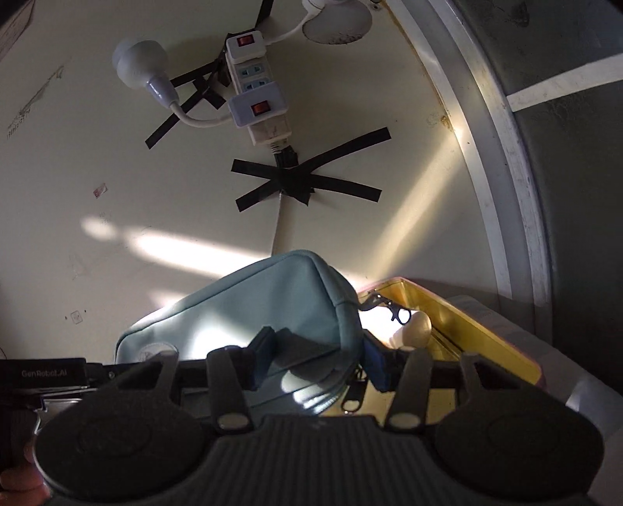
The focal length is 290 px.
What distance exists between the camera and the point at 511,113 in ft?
0.899

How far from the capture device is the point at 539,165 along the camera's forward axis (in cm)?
27.6

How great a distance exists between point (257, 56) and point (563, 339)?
23.84 inches

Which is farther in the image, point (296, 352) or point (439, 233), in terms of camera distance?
point (439, 233)

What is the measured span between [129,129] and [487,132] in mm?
537

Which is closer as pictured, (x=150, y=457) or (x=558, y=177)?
(x=150, y=457)

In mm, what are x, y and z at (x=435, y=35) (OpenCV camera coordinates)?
(164, -330, 286)

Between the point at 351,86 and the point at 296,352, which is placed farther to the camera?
the point at 351,86

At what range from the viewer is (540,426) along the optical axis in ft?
0.142

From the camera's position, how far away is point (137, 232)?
38.7cm

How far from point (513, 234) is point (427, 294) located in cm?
18.0

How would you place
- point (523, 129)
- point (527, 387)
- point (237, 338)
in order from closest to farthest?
1. point (527, 387)
2. point (237, 338)
3. point (523, 129)

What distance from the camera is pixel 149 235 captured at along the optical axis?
389 millimetres

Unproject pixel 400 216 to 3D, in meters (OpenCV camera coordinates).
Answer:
(0.114, -0.073, 0.392)

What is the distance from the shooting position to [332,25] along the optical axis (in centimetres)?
20.5

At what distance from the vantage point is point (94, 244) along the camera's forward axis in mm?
388

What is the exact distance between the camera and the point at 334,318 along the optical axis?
0.433ft

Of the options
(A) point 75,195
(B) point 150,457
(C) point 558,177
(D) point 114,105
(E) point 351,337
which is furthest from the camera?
(A) point 75,195

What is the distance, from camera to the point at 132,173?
14.40 inches

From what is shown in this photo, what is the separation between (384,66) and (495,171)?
0.723ft

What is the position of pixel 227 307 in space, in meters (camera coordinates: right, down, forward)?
(-0.054, 0.023, 0.165)

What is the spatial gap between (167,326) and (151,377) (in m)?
0.123

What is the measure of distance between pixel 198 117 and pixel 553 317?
62.4 centimetres
